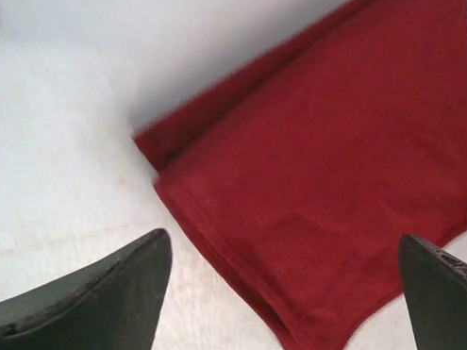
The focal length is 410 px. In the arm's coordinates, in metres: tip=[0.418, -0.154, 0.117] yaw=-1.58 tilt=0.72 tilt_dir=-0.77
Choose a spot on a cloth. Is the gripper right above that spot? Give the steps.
Cloth: pixel (319, 158)
Where the gripper would land: (203, 178)
Gap right in the image ~ 0.090 m
Gap up in the image ~ -0.009 m (measured in the arm's xy plane; from this camera angle, the point appears above the landing spot)
Image right, in the arm's axes = (cos(yaw), sin(yaw)) = (cos(-1.58), sin(-1.58)) = (-0.009, -1.000)
Image up, in the arm's axes = (-sin(yaw), cos(yaw)) = (1.000, -0.009)
Move = gap right * image right + gap up * image up = 0.090 * (-0.009, -1.000) + (-0.009) * (1.000, -0.009) = (-0.010, -0.090) m
Target = tip + move = (0.418, -0.154) + (-0.010, -0.090) = (0.408, -0.244) m
Distance to move = sqrt((-0.010)**2 + (-0.090)**2) = 0.091 m
Lined up (within 0.02 m)? 0.091 >= 0.02, so no
